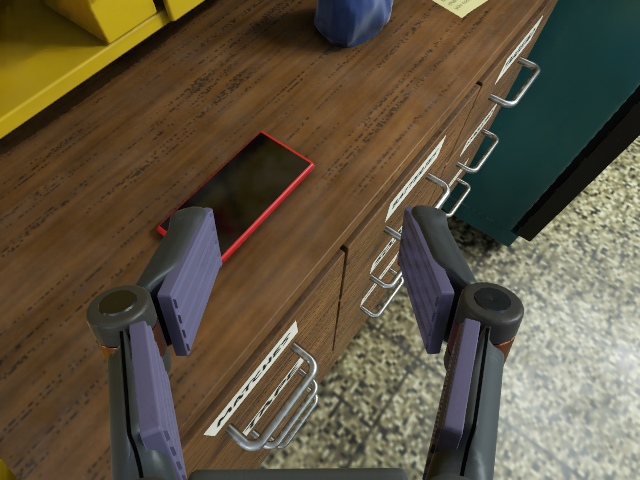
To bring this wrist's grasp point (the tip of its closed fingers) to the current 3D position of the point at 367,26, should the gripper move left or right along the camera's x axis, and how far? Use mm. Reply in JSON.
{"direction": "right", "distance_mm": 58}

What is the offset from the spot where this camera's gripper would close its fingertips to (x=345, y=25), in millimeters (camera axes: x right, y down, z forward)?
(32, -241, 310)

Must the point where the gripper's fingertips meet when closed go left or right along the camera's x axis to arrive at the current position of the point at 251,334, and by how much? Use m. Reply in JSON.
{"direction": "left", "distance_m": 0.051}

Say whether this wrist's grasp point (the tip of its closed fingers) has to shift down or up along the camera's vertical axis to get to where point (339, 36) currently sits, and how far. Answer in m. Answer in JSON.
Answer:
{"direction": "up", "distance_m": 0.235}

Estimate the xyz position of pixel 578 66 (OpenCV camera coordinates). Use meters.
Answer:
(0.509, -0.342, 0.797)

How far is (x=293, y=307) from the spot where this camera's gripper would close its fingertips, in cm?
23.4

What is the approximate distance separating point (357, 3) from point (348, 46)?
51mm

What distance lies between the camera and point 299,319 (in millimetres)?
386

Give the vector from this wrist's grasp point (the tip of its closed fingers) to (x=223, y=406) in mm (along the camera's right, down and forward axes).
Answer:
(-76, 133, 198)

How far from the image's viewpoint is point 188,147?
1.348 feet

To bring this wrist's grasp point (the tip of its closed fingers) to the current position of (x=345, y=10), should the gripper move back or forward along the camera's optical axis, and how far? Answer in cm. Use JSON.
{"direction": "forward", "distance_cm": 29.6}

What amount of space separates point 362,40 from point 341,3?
0.06 m

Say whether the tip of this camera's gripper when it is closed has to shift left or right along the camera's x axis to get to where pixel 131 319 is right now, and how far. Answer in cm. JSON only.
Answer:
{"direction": "left", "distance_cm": 4.0}

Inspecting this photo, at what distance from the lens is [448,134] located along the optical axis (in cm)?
48.9

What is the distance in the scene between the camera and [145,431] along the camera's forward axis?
73 millimetres

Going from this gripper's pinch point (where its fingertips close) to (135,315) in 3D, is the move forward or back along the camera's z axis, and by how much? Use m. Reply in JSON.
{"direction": "back", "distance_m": 0.041}

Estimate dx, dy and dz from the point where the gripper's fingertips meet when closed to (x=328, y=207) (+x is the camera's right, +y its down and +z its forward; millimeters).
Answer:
(12, -35, 243)

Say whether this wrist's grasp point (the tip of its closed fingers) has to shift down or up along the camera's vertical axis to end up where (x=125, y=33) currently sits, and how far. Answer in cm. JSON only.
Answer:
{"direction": "up", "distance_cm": 15.6}

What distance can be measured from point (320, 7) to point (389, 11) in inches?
3.25

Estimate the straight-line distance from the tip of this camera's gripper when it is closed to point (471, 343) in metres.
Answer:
0.06
